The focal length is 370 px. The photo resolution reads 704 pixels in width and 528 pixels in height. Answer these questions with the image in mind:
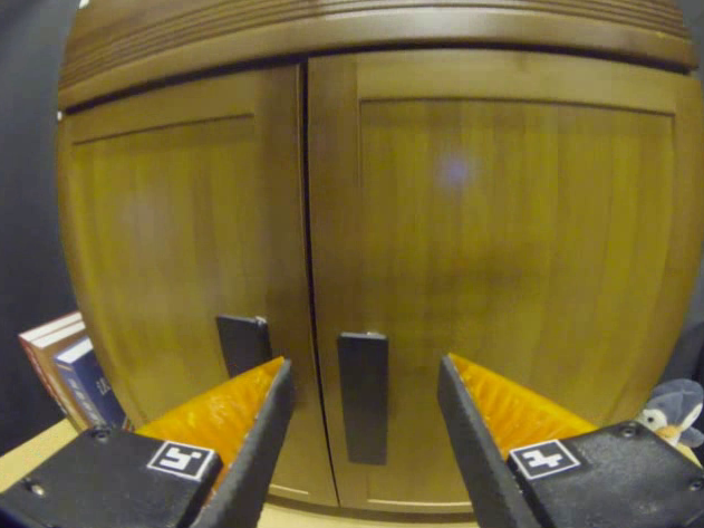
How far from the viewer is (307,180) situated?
8.43 inches

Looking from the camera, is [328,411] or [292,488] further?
[292,488]

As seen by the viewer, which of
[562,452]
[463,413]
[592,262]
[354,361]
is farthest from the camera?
[354,361]

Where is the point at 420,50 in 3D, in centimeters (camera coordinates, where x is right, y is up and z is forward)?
(3.9, 13.8, 17.0)

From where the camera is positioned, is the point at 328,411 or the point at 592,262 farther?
the point at 328,411

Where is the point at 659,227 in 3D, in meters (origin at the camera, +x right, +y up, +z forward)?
(0.202, 0.019, 0.170)

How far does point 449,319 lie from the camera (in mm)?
223

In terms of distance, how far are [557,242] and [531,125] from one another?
0.08 metres

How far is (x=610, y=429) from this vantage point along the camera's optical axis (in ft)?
0.24

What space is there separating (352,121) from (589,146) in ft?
0.47

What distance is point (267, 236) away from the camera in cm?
22.7

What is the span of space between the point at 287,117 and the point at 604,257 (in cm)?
22.4

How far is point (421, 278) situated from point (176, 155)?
0.635 ft

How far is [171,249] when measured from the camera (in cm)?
24.9

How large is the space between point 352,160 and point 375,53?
76mm

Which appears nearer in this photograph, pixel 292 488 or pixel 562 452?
pixel 562 452

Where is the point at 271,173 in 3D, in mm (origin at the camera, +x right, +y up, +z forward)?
(-51, 63, 213)

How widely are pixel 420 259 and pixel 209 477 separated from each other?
174 millimetres

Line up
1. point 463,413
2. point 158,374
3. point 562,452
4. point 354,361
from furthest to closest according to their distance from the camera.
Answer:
1. point 158,374
2. point 354,361
3. point 463,413
4. point 562,452

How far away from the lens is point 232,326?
25.2cm

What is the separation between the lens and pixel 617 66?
141 millimetres

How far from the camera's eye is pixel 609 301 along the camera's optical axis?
0.640 feet

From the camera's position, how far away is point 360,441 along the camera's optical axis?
0.27 m
